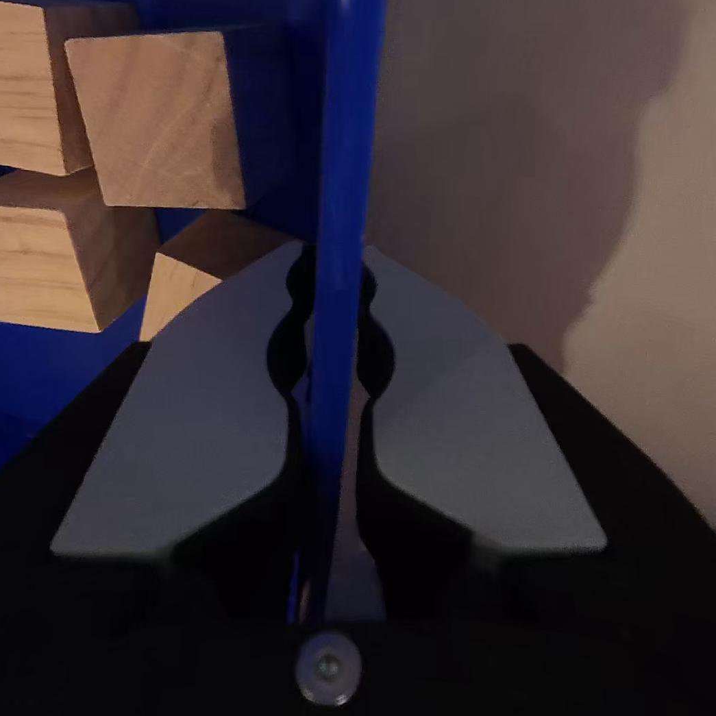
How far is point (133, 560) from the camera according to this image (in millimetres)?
66

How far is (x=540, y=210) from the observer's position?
15.0 centimetres

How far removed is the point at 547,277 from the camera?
16.1 centimetres

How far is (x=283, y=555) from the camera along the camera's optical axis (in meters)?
0.081

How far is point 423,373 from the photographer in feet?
0.301

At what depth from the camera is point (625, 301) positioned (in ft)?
0.523

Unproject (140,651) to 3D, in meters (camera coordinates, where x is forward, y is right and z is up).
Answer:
(0.055, -0.020, -0.026)

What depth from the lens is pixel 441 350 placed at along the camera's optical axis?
0.096m

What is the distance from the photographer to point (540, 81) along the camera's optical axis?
0.132m

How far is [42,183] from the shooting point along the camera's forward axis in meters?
0.142
